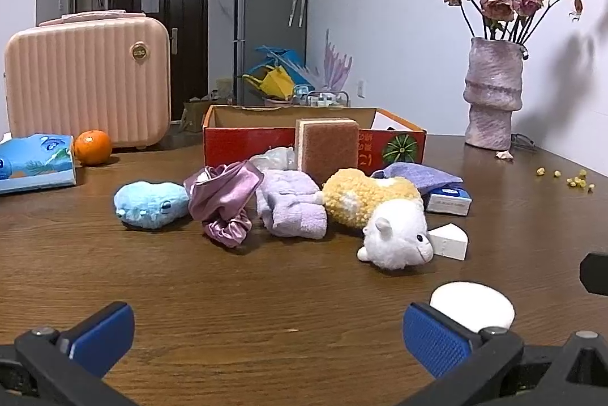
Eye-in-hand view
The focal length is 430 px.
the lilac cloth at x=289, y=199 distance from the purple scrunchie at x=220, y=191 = 0.072m
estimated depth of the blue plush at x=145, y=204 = 0.418m
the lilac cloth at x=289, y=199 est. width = 0.072m
